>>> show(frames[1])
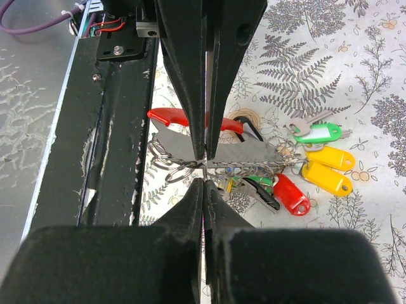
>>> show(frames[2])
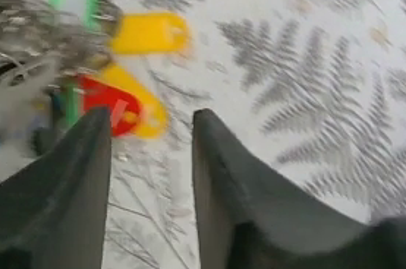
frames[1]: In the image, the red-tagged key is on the right.
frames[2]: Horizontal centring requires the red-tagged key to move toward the right.
